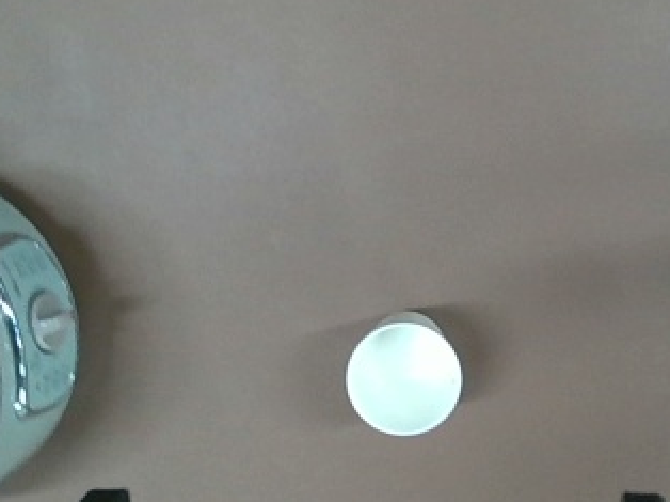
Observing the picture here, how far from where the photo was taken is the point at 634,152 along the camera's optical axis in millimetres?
596

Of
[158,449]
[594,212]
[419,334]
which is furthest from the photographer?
[158,449]

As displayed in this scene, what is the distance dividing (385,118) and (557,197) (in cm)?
14.2

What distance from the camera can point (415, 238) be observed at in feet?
2.04

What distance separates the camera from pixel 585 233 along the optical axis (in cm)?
60.9

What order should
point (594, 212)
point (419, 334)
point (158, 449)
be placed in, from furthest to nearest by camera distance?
point (158, 449), point (594, 212), point (419, 334)

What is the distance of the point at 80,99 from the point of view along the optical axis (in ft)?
2.08

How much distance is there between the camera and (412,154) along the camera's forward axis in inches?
24.18

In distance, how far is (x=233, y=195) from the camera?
634 millimetres

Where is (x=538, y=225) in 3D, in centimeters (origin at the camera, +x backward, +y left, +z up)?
(-61.2, -15.4, 1.9)

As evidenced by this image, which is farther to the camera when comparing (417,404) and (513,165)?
(513,165)

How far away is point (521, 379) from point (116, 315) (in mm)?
315

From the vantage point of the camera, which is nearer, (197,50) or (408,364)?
(408,364)

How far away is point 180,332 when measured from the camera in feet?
2.15

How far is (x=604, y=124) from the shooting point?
595 mm

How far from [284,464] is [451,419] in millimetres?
135

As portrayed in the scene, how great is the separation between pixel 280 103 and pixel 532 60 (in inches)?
7.44

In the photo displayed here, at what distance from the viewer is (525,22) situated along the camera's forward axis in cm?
59.1

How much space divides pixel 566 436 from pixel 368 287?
194mm

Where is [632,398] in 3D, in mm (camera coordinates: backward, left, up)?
(-623, -231, -114)

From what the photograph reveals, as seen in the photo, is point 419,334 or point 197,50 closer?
point 419,334

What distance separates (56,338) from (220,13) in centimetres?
25.6

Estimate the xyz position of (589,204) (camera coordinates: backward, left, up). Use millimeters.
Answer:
(-605, -192, 35)
